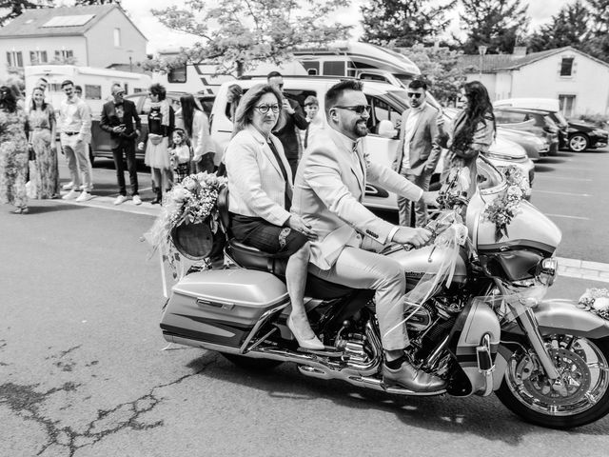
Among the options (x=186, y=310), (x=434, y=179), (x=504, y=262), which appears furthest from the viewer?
(x=434, y=179)

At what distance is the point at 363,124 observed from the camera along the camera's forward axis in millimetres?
3354

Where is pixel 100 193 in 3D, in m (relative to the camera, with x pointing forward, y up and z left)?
(10.81, 0.65, 3.82)

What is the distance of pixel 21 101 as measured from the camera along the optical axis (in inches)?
392

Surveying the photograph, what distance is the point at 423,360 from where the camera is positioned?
11.1 ft

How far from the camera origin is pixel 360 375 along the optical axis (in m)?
3.43

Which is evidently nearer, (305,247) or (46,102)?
(305,247)

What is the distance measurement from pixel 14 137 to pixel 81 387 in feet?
21.1

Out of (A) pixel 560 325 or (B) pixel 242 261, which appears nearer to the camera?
(A) pixel 560 325

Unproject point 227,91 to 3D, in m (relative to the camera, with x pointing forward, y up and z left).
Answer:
(9.20, 2.17, 1.22)

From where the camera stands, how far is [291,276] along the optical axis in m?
3.50

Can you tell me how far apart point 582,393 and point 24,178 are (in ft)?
27.9

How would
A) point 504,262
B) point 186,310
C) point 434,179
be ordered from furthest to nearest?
point 434,179, point 186,310, point 504,262

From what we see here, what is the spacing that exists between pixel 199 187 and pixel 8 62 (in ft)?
193

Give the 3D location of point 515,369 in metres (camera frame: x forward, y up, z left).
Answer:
(3.33, -0.81, -1.21)

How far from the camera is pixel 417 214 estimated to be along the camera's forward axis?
24.4 ft

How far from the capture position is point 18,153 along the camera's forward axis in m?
9.07

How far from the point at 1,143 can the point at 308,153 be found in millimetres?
7364

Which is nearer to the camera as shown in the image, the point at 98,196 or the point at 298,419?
the point at 298,419

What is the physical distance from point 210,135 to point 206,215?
5.80 meters

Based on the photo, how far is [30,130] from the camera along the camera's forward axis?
971 centimetres

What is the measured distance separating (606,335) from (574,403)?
0.43 meters

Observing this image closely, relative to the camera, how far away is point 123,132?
9797mm
